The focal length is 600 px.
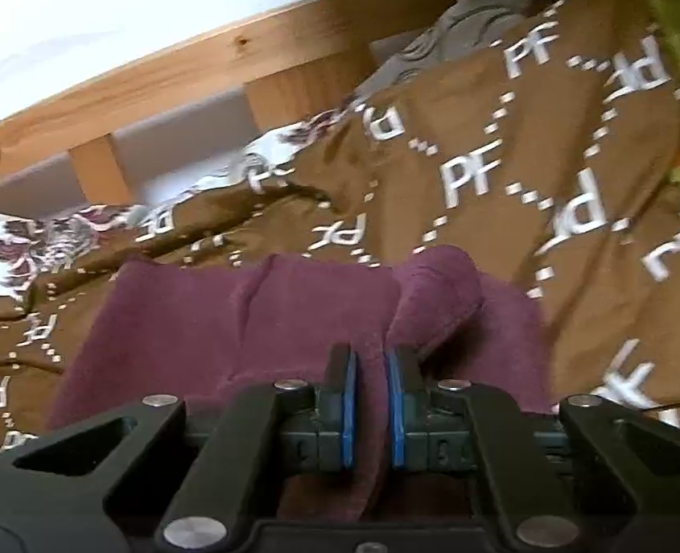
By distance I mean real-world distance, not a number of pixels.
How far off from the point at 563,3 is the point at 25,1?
1.805 feet

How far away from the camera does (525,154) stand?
0.913 feet

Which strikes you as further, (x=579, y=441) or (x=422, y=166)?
(x=422, y=166)

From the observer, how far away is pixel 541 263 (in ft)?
0.813

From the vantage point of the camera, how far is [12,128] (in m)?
0.538

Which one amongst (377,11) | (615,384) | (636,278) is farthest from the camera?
(377,11)

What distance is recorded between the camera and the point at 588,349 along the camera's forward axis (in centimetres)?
21.0

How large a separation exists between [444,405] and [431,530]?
0.162 feet

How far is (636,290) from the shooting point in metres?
0.214

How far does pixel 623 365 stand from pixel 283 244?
0.748 feet

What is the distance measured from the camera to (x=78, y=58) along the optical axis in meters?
0.572

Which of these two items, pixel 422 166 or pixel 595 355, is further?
pixel 422 166

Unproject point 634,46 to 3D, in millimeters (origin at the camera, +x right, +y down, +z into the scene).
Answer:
(140, -108, 248)

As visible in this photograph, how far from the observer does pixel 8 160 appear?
21.68 inches

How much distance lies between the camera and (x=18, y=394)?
38.8 centimetres

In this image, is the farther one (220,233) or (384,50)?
(384,50)

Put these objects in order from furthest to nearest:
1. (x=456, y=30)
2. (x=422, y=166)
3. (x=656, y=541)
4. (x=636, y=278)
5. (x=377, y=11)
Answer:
(x=377, y=11), (x=456, y=30), (x=422, y=166), (x=636, y=278), (x=656, y=541)

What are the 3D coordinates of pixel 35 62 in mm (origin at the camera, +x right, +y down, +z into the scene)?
(-339, -225, 571)

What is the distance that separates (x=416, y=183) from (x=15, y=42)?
1.677 ft

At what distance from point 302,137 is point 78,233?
0.787 feet

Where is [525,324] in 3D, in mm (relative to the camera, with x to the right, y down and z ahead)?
(69, 19, 217)

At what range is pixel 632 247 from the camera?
0.742ft

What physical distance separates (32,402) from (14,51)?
40.9 centimetres
